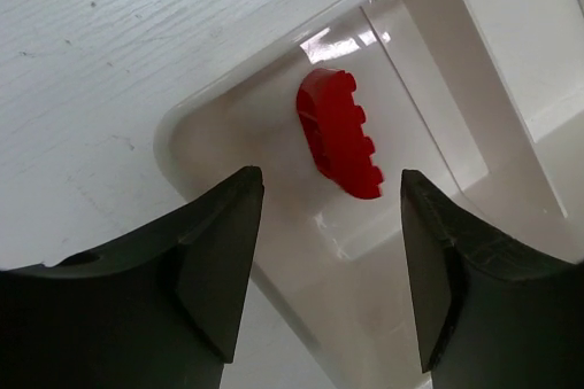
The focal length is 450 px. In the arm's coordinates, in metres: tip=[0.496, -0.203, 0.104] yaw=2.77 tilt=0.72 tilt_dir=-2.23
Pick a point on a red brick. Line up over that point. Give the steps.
Red brick: pixel (337, 133)
Spot straight below the gripper: (296, 128)
Offset right in the picture: about 0.014 m
Offset up in the picture: about 0.005 m
Picture right, in the arm's axes = (cos(yaw), sin(yaw)) = (cos(2.77), sin(2.77)) = (-0.932, 0.363)
Picture up, in the arm's axes = (-sin(yaw), cos(yaw)) = (-0.363, -0.932)
Move = offset right * picture right + offset up * picture up = 0.014 * (-0.932, 0.363) + 0.005 * (-0.363, -0.932) = (-0.015, 0.000) m
New position = tip + move = (0.496, -0.203) + (-0.015, 0.000) = (0.481, -0.203) m
Length of the move = sqrt((-0.015)^2 + 0.000^2) = 0.015 m
Lined up before the move (within 0.02 m)? 0.015 < 0.02, so yes
